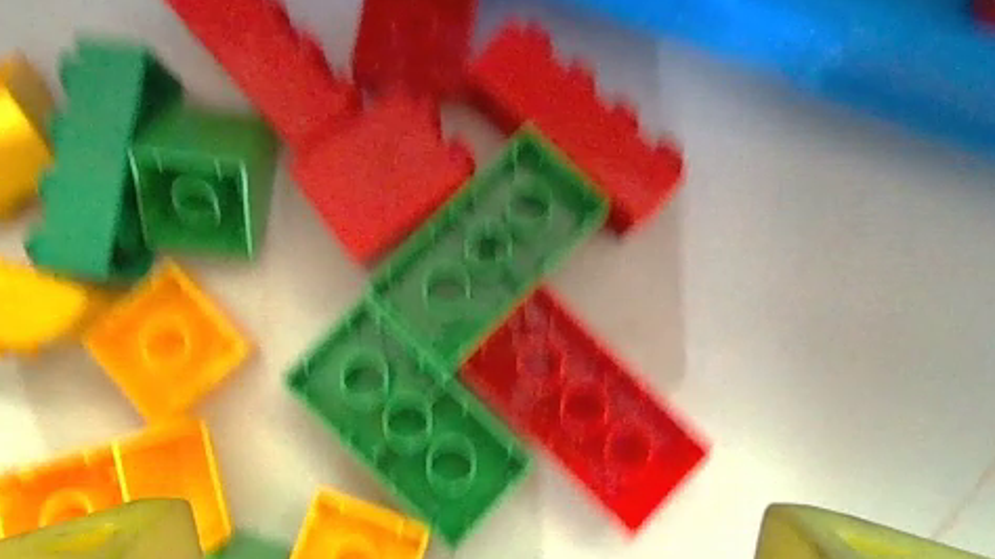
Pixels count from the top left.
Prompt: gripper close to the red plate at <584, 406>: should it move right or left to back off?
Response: Left.

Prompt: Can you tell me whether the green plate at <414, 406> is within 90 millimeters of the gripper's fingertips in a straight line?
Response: Nope.

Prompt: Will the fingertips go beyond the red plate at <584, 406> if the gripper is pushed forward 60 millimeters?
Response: Nope.

